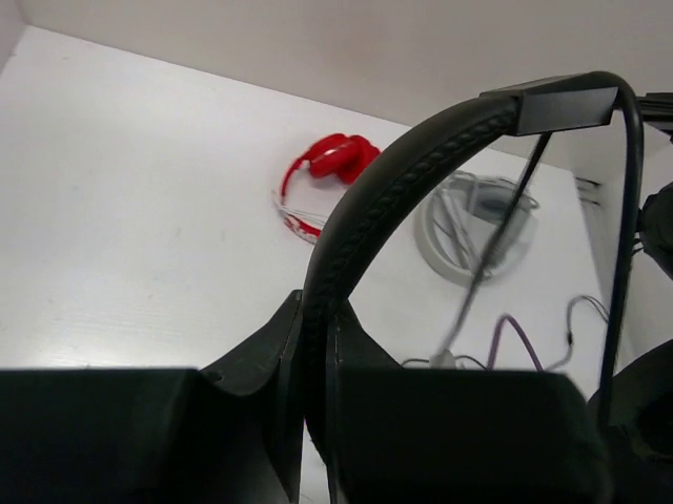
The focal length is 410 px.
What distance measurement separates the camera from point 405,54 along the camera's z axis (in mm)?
677

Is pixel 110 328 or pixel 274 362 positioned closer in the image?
pixel 274 362

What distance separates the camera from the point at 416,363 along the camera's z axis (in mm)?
634

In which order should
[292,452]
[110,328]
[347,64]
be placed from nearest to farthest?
[292,452], [110,328], [347,64]

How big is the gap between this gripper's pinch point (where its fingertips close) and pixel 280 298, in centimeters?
46.9

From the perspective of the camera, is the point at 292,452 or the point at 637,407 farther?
the point at 637,407

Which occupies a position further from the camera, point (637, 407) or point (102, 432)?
point (637, 407)

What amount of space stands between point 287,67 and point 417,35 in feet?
0.74

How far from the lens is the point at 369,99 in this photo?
0.77 meters

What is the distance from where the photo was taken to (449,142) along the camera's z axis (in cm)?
9.6

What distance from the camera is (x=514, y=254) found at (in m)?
0.68

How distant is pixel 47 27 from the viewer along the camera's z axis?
26.34 inches

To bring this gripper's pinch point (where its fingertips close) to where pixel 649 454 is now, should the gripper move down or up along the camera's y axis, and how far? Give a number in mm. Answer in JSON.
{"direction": "down", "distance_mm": 58}

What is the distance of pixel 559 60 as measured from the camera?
66.8 centimetres

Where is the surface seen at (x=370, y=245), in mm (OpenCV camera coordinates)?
(9, -3, 103)

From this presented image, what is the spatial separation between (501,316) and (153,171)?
61.9 centimetres

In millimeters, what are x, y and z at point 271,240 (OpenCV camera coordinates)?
(-100, -23, 642)

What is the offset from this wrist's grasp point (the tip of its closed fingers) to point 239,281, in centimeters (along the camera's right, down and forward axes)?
(-13.5, 2.1, 45.2)

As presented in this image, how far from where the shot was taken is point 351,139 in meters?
0.68

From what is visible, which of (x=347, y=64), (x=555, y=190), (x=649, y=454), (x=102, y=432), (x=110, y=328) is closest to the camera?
(x=102, y=432)

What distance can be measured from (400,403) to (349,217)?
7.2 cm

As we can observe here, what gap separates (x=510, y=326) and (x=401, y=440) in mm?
751

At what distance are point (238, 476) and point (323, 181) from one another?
68.1 cm

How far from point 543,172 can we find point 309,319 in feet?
3.06

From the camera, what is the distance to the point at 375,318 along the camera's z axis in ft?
2.11

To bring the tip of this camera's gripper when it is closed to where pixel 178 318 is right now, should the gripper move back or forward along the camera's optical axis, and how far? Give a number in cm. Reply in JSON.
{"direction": "forward", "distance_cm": 40.7}

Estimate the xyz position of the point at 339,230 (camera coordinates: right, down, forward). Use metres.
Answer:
(0.001, -0.006, 0.102)
